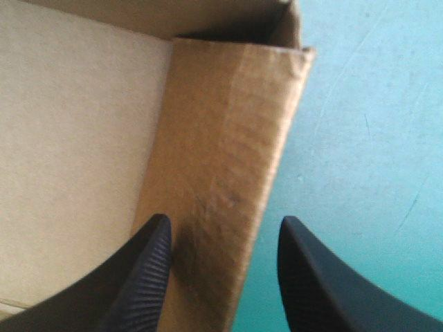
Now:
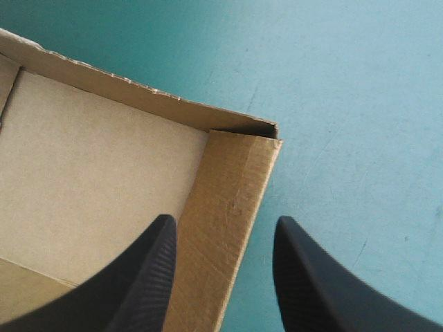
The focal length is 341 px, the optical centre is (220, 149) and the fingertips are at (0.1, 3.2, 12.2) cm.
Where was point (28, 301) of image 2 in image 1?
out of view
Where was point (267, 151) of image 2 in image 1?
[273, 86]
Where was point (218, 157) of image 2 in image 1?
[182, 94]
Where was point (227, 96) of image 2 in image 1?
out of view
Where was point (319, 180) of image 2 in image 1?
[347, 105]
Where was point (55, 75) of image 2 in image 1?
out of view
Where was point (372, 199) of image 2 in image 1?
[432, 130]
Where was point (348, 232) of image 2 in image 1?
[391, 184]
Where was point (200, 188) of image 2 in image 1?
[161, 152]
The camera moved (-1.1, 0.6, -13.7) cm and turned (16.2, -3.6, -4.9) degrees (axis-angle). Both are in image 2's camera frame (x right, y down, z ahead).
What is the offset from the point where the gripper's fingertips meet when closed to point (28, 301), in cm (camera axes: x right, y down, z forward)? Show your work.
Same point in image 1: out of view, so can't triangulate
Estimated depth ≈ 26.2 cm
Right of the camera ≈ -14.6 cm
Down from the camera ≈ 11.5 cm
Offset = (right, down, depth) - fingertips = (-14.6, 11.5, 26.2) - (0.1, 3.2, 12.2) = (-14.7, 8.3, 14.0) cm
Between the fingers? no
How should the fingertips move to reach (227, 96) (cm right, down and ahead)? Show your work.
Same point in image 1: out of view, so can't triangulate
Estimated depth ≈ 32.7 cm
Right of the camera = (x - centre x) * depth / focal length = (227 - 220) * 32.7 / 341 = 0.7 cm
Down from the camera = (y - centre y) * depth / focal length = (96 - 149) * 32.7 / 341 = -5.1 cm
Offset = (right, down, depth) - fingertips = (0.7, -5.1, 32.7) - (0.1, 3.2, 12.2) = (0.6, -8.3, 20.5) cm
Between the fingers? no
